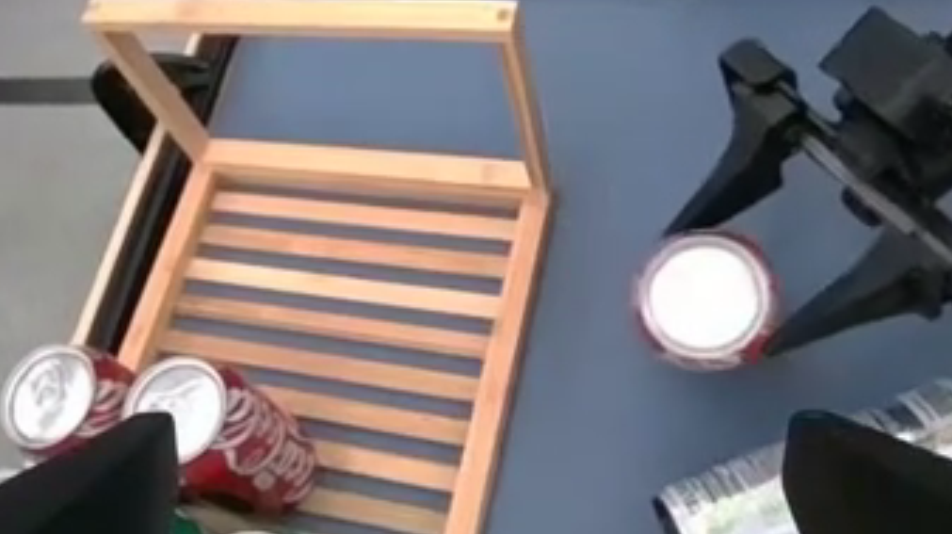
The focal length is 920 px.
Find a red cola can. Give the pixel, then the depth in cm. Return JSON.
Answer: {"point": [707, 306], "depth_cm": 43.7}
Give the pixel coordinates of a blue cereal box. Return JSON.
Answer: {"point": null}
